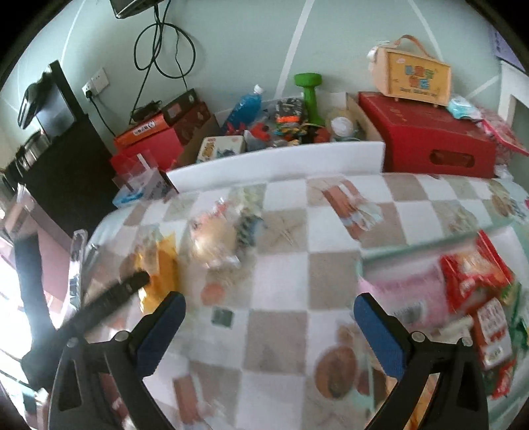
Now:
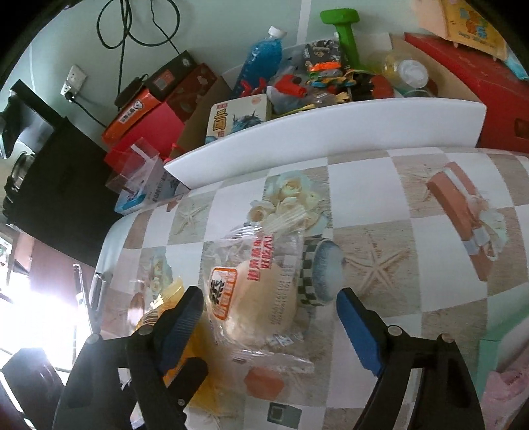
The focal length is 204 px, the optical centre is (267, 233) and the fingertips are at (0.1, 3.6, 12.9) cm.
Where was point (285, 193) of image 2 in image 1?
[240, 195]
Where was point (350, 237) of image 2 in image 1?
[270, 216]
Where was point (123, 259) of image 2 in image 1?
[122, 232]
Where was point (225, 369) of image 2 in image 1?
[189, 288]
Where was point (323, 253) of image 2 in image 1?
[254, 223]
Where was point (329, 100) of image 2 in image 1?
[283, 144]
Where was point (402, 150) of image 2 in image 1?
[318, 174]
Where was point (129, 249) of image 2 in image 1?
[127, 226]
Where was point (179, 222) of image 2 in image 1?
[172, 208]
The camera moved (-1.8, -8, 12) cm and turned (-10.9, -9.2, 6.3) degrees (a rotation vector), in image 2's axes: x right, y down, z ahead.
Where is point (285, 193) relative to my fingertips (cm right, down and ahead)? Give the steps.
In image 1: (240, 195)
Lens distortion: small
With the camera's turn undone = (240, 195) rotated by (10.9, 9.2, -6.3) degrees = (266, 155)
Shift in y = 155 − 193 = -38 px
Pixels from centre = 155 − 233 = -78 px
Depth = (focal length × move down − pixels from centre × move ahead) / shift = (204 × (-8) − (-78) × 12) / (-38) = (-1632 − (-936)) / (-38) = -696 / (-38) = 18.3 cm
Right of the camera = (x − centre x) × depth / focal length = (285 − 267) × 18.3 / 204 = 1.6 cm
Down from the camera = (y − centre y) × depth / focal length = (193 − 233) × 18.3 / 204 = -3.6 cm
Offset = (right, down, depth) − fingertips = (1.6, -3.6, 18.3) − (0.1, 3.6, 12.9) = (1.5, -7.2, 5.4) cm
If I closed now, would that point be between the fingertips? no
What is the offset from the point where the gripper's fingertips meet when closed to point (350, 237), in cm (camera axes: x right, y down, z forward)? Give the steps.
In image 1: (270, 216)
Lens distortion: small
With the camera's turn undone = (270, 216) rotated by (10.9, 9.2, -6.3) degrees = (300, 173)
Shift in y = 173 − 237 = -64 px
Pixels from centre = 173 − 233 = -60 px
Depth = (focal length × move down − pixels from centre × move ahead) / shift = (204 × (-8) − (-60) × 12) / (-64) = (-1632 − (-720)) / (-64) = -912 / (-64) = 14.2 cm
Right of the camera ≈ 6.1 cm
Down from the camera ≈ 0.3 cm
Offset = (right, down, depth) − fingertips = (6.1, 0.3, 14.2) − (0.1, 3.6, 12.9) = (6.0, -3.3, 1.3) cm
If I closed now, would that point be between the fingertips? no
